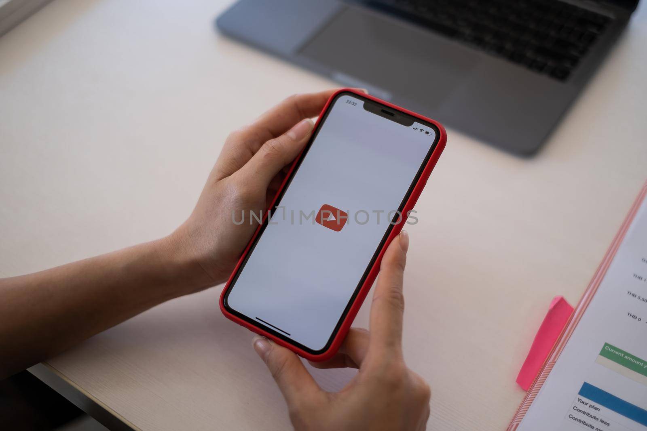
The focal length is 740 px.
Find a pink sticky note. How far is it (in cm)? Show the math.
Pixel: (544, 340)
Edges: (521, 387), (565, 299)
Span in pixels = √((565 − 521)² + (387 − 299)²) = 98 px
True span ≈ 6.0 cm
Depth = focal length × true span ÷ span in pixels = 740 × 6.0 ÷ 98 = 45.3 cm
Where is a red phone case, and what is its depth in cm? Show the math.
Pixel: (379, 257)
Edges: (280, 344), (418, 114)
Span in pixels = √((418 − 280)² + (344 − 114)²) = 268 px
True span ≈ 15.4 cm
Depth = focal length × true span ÷ span in pixels = 740 × 15.4 ÷ 268 = 42.5 cm
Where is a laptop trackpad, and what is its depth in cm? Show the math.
Pixel: (391, 56)
Edges: (310, 39), (468, 74)
Span in pixels = √((468 − 310)² + (74 − 39)²) = 162 px
True span ≈ 12.4 cm
Depth = focal length × true span ÷ span in pixels = 740 × 12.4 ÷ 162 = 56.6 cm
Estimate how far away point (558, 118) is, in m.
0.53
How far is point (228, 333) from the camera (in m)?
0.46
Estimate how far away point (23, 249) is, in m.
0.49
